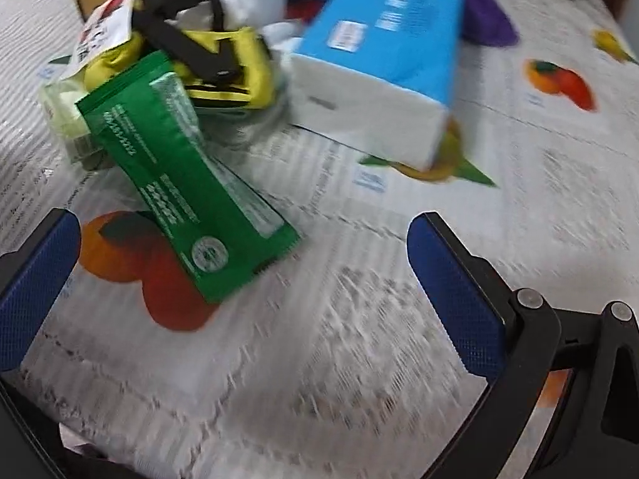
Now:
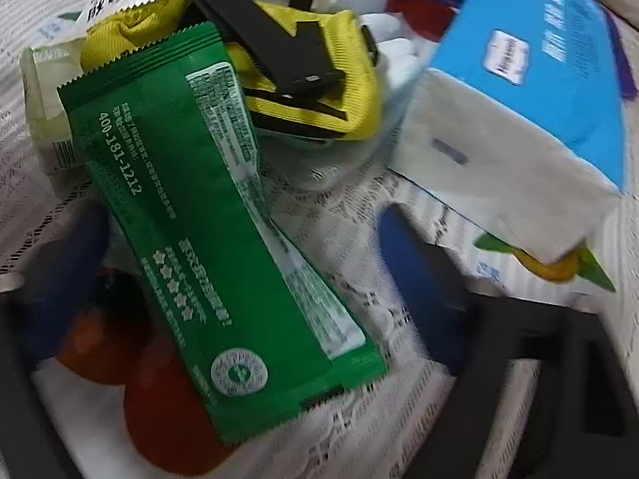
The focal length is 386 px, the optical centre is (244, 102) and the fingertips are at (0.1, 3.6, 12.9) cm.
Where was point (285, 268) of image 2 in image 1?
[223, 181]
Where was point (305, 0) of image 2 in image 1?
[219, 25]
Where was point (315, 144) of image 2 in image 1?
[238, 115]
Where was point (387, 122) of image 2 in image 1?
[284, 92]
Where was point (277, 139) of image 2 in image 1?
[213, 116]
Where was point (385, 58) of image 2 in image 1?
[279, 52]
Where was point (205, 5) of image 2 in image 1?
[154, 40]
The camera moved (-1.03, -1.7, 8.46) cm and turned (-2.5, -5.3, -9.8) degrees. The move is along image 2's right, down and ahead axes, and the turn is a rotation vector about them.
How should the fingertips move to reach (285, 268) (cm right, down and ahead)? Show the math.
Match in image 1: (223, 181)
Lens distortion: too large to triangulate
Estimated depth ≈ 10.0 cm
Right of the camera ≈ 1.1 cm
Down from the camera ≈ 4.6 cm
From the fingertips = (right, down, depth) - fingertips = (1.1, 4.6, 10.0) - (0.1, 3.6, 12.9) = (1.0, 1.0, -2.9) cm
If I closed now, would that point be between the fingertips? maybe
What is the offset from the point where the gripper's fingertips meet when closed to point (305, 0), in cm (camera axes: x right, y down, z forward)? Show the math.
Match in image 1: (219, 25)
Lens distortion: too large to triangulate
Estimated depth ≈ 17.0 cm
Right of the camera = (x - centre x) · depth / focal length = (305 - 244) · 17.0 / 386 = 2.7 cm
Down from the camera = (y - centre y) · depth / focal length = (0 - 102) · 17.0 / 386 = -4.5 cm
From the fingertips = (right, down, depth) - fingertips = (2.7, -4.5, 17.0) - (0.1, 3.6, 12.9) = (2.6, -8.1, 4.1) cm
If I closed now, would that point be between the fingertips? no
